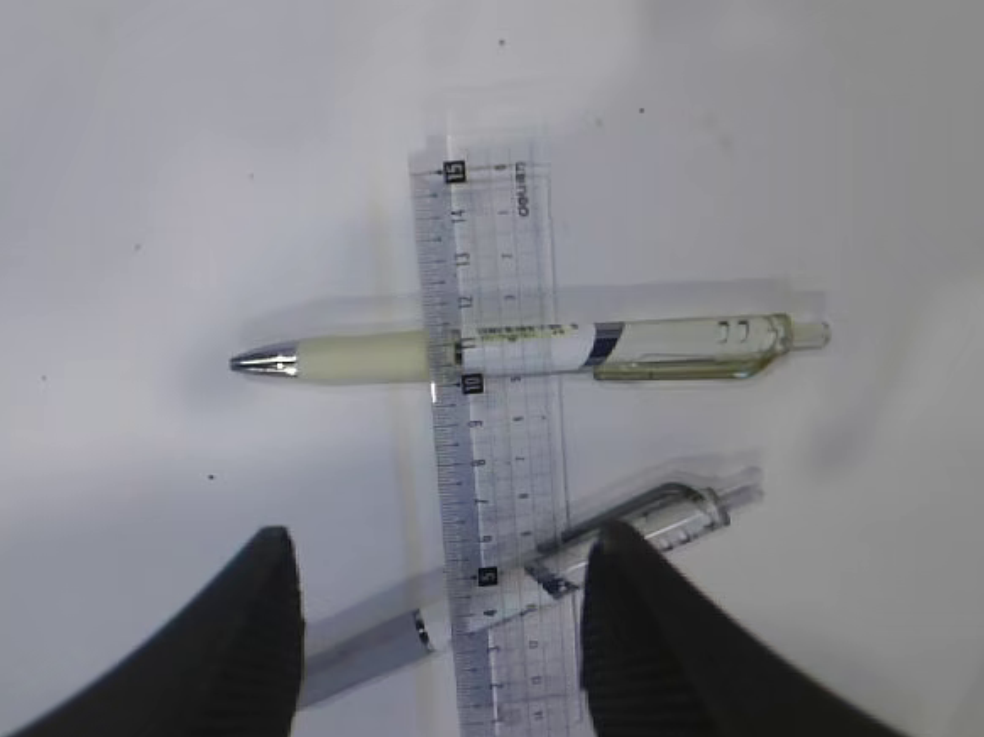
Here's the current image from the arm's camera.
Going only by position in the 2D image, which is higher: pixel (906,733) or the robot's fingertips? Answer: The robot's fingertips
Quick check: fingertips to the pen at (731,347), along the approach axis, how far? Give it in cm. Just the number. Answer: 9.0
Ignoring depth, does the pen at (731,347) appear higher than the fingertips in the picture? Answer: Yes
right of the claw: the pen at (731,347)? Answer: Yes
